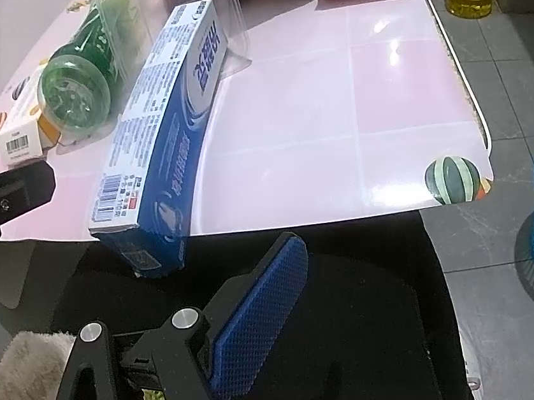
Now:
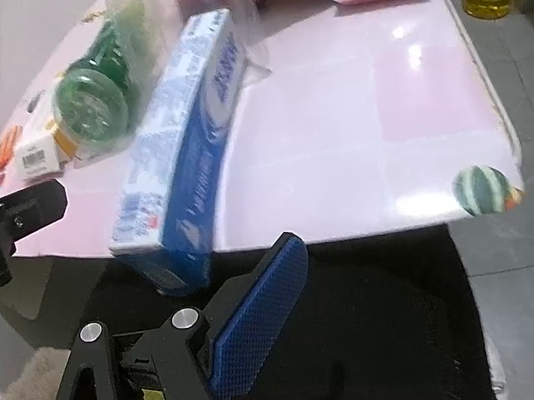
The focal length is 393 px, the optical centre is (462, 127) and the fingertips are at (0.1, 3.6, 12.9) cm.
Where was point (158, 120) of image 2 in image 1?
[140, 105]
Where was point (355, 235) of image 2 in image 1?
[329, 220]
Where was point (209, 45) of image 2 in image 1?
[192, 34]
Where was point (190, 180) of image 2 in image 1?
[169, 164]
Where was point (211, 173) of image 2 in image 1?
[190, 158]
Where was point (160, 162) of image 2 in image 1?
[140, 146]
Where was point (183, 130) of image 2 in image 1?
[164, 115]
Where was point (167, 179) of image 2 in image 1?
[147, 162]
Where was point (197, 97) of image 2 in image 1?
[178, 83]
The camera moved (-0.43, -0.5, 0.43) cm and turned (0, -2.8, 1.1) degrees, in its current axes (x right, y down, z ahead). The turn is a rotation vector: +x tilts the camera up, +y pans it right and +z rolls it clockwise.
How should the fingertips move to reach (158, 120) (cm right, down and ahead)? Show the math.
Same point in image 1: (140, 105)
Lens distortion: too large to triangulate
Estimated depth ≈ 17.1 cm
Right of the camera ≈ -17.0 cm
Down from the camera ≈ -0.4 cm
Offset = (right, down, depth) − fingertips = (-17.0, -0.4, 17.1) − (0.1, 3.6, 12.9) = (-17.1, -4.0, 4.2) cm
Between the fingers? no
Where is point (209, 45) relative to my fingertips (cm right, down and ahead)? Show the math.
Same point in image 1: (192, 34)
Lens distortion: too large to triangulate
Estimated depth ≈ 22.0 cm
Right of the camera ≈ -17.0 cm
Down from the camera ≈ -5.5 cm
Offset = (right, down, depth) − fingertips = (-17.0, -5.5, 22.0) − (0.1, 3.6, 12.9) = (-17.1, -9.1, 9.1) cm
Between the fingers? no
